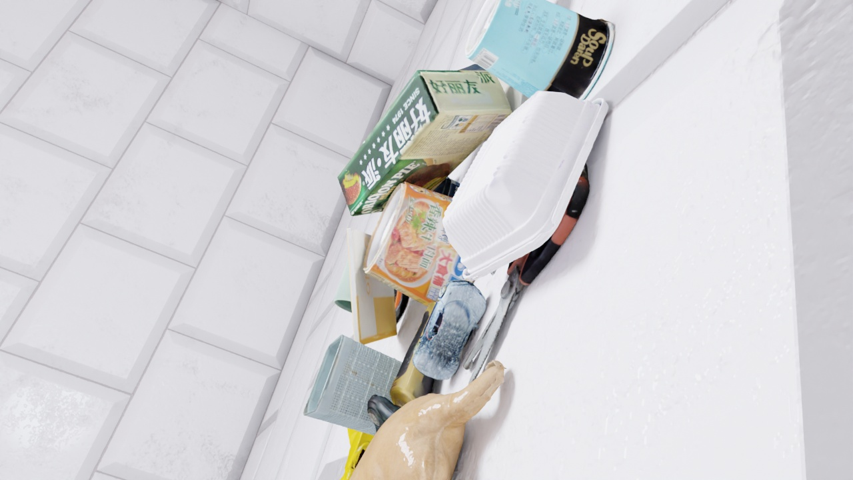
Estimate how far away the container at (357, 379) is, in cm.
71.4
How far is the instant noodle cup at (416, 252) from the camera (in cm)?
74.9
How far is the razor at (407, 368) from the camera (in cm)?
66.5
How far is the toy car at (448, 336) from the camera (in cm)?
61.8
